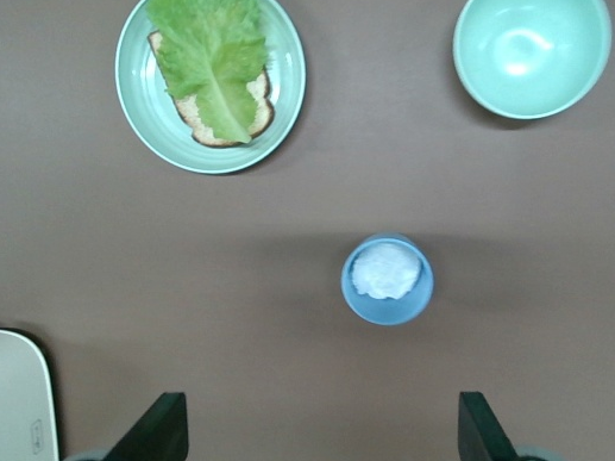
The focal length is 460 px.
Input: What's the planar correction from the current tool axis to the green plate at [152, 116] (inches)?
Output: 8.1 to the left, 6.0 up
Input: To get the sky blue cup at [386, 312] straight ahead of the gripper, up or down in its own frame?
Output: down
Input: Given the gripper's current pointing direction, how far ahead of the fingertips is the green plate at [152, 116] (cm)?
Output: 34.1
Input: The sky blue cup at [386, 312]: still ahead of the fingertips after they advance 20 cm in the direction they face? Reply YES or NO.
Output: YES
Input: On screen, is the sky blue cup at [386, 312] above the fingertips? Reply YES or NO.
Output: YES
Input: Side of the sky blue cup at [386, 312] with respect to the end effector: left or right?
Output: right
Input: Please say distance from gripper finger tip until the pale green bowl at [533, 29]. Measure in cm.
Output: 42.1
